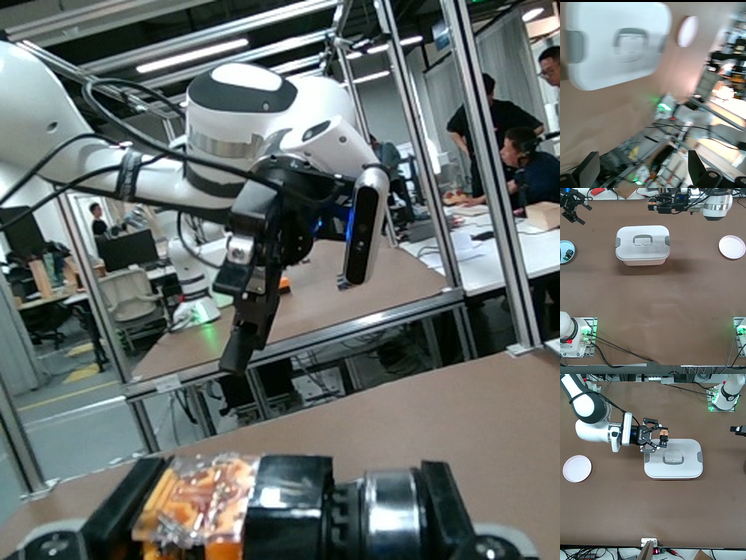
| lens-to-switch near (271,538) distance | 12.3 cm |
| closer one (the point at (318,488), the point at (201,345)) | the point at (318,488) |
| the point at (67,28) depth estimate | 185.3 cm |
